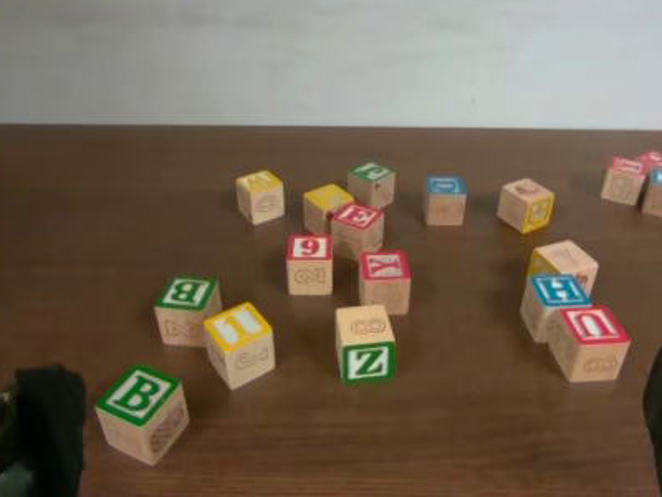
Query: Does the ladybug-marked cube seen at <143, 414> fit in 10 cm of space side to side? Yes or no?
Result: Yes
Query: So which is further, the blue-lettered cube seen at <555, 292> or the ladybug-marked cube seen at <143, 414>? Reply in plain English.
Result: Of the two, the blue-lettered cube seen at <555, 292> and the ladybug-marked cube seen at <143, 414>, the farther is the blue-lettered cube.
Query: How far is the ladybug-marked cube seen at <143, 414> from the blue-lettered cube seen at <555, 292>? Reply in plain English.
Result: Taking depth into account, the ladybug-marked cube seen at <143, 414> and the blue-lettered cube seen at <555, 292> are 24.1 cm apart.
